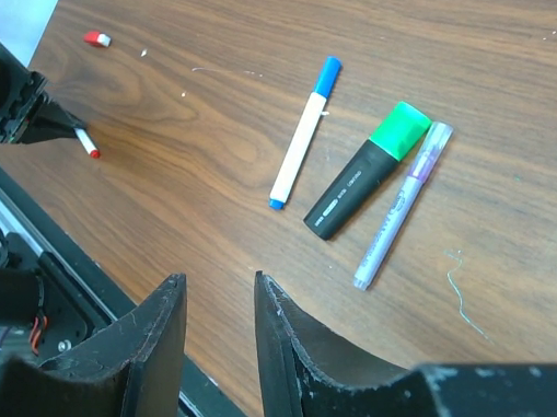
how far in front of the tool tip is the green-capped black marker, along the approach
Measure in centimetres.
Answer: 14.0 cm more.
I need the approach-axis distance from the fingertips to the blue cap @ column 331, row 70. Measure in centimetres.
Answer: About 22.0 cm, forward only.
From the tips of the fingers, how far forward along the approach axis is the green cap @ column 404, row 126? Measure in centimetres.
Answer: 15.0 cm more.
